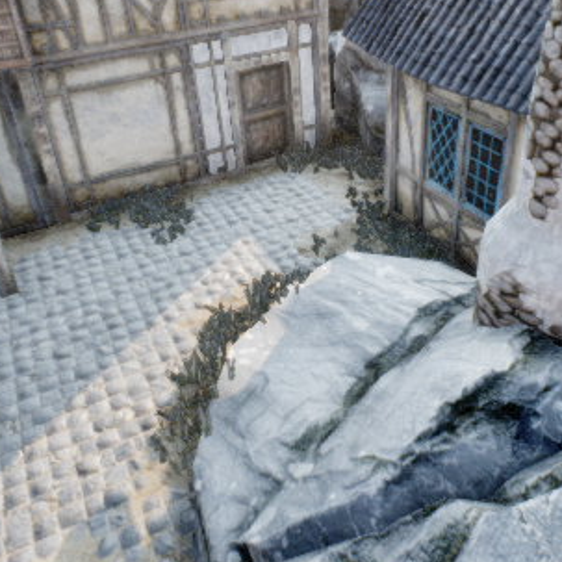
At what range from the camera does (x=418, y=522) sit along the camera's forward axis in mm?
4697

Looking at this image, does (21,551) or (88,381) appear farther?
(88,381)

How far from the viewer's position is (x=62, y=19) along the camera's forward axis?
9281mm

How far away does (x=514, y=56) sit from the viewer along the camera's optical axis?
658cm

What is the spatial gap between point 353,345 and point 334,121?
26.1 feet

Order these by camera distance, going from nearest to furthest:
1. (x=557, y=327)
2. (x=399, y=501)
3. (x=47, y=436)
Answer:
(x=399, y=501), (x=557, y=327), (x=47, y=436)

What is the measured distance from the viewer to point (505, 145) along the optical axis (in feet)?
23.9

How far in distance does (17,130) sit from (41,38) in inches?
63.9

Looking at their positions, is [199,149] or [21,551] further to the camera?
[199,149]

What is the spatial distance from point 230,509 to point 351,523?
1457mm

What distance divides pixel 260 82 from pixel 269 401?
701 cm

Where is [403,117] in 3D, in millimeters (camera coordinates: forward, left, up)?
(9108, -1951, 2622)

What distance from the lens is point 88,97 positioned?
10175mm

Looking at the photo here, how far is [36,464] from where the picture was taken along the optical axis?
7.00 meters

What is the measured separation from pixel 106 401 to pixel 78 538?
1.72 meters

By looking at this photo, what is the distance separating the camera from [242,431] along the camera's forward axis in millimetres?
6564

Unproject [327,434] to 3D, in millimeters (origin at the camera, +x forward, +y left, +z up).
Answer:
(6196, -472, -1488)

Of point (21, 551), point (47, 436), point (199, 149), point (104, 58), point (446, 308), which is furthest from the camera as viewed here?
point (199, 149)

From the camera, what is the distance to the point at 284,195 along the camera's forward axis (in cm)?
1143

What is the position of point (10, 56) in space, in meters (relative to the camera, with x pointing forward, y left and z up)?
(8.99, 4.23, 3.53)

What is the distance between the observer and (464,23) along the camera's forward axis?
23.8 ft

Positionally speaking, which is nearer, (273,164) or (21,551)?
(21,551)

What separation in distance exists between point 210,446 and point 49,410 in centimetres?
234
